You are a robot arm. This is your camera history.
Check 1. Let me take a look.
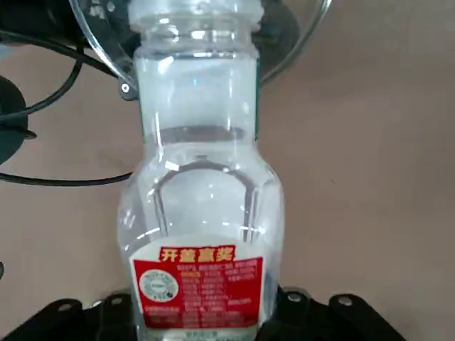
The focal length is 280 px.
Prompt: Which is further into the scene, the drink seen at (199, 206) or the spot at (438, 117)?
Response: spot at (438, 117)

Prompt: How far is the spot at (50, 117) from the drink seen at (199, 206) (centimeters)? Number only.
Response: 64.9

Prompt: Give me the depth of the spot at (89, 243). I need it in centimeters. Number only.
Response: 69.8

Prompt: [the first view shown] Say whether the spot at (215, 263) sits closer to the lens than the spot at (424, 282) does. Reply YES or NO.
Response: YES

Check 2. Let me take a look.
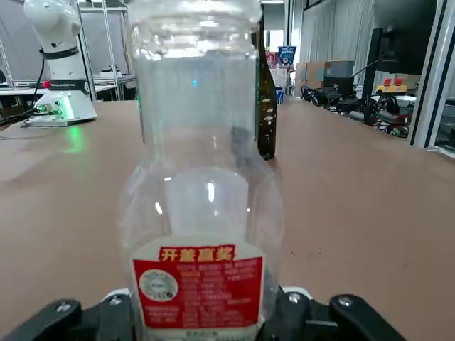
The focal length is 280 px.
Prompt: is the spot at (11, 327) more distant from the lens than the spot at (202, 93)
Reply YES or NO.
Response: YES

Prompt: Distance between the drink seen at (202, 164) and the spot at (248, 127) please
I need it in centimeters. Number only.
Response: 2.4

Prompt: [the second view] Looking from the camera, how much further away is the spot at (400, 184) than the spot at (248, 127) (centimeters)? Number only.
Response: 34.0

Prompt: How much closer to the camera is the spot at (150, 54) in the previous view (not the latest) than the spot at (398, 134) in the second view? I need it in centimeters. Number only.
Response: 63.9

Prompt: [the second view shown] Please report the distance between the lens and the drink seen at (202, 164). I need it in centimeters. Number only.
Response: 10.7

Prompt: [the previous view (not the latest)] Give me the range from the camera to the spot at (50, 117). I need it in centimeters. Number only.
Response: 60.9

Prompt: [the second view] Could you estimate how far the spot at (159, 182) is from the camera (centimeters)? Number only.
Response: 10.7

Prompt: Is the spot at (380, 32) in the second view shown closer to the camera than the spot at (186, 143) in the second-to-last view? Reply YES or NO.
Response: NO

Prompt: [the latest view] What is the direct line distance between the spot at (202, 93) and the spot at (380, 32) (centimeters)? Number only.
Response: 142.0

